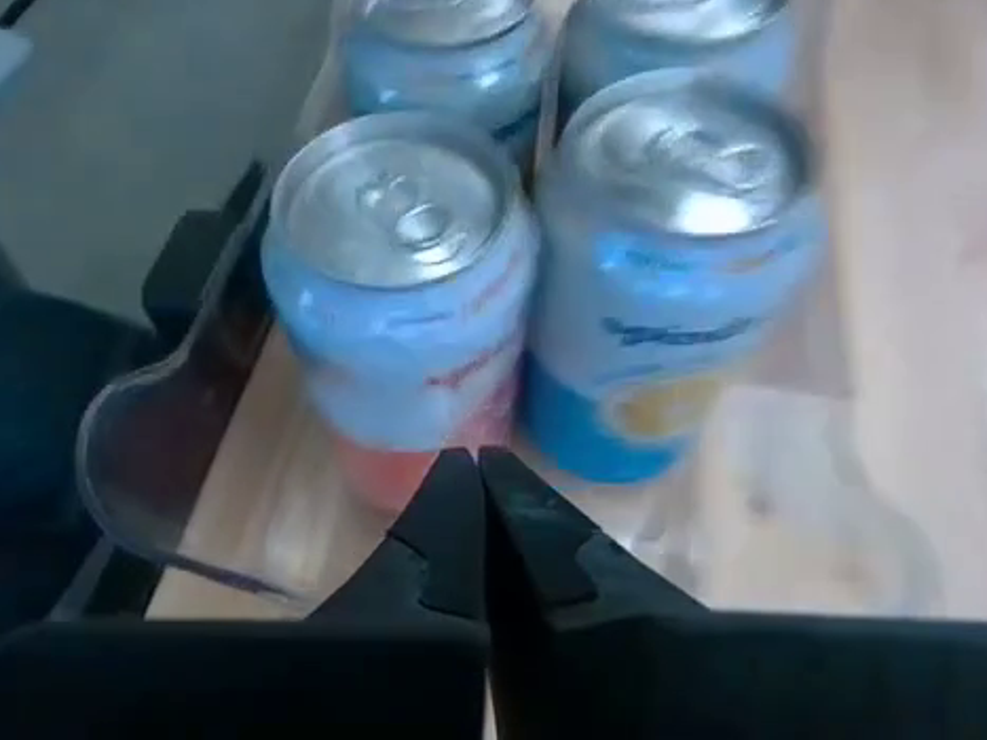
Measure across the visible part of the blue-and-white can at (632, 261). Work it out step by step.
Physical span ≈ 6.5 cm
Opposite edges: (538, 194), (755, 348)
Apparent span = √((755 − 538)² + (348 − 194)²) = 266 px
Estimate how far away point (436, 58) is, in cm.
18.8
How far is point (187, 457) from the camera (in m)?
0.257
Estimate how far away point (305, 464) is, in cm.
26.0
